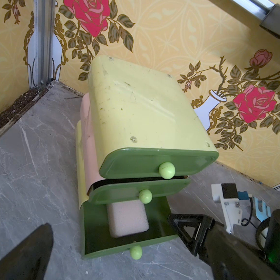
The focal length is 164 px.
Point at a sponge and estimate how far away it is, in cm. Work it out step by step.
Location: (127, 218)
Edge pixels: (108, 221), (146, 214)
Apparent size = sqrt((146 - 108)^2 + (221 - 214)^2) = 39 px
Actual size: about 7.3 cm
Distance from the camera = focal length * actual size / apparent size = 164 * 7.3 / 39 = 30.7 cm
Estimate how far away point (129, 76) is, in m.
0.285
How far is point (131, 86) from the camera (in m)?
0.267
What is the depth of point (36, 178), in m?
0.350
